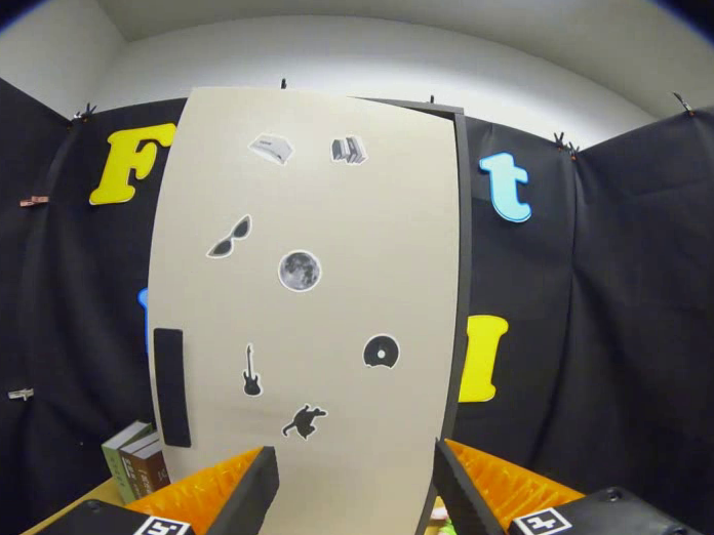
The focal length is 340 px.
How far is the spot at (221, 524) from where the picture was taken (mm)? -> 65 millimetres.
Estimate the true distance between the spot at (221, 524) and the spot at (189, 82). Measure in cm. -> 121.0 centimetres.
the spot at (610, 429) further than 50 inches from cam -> No.
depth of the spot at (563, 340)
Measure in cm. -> 90.1 centimetres.
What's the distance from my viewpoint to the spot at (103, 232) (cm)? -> 69.2 centimetres.
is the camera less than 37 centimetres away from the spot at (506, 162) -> No.
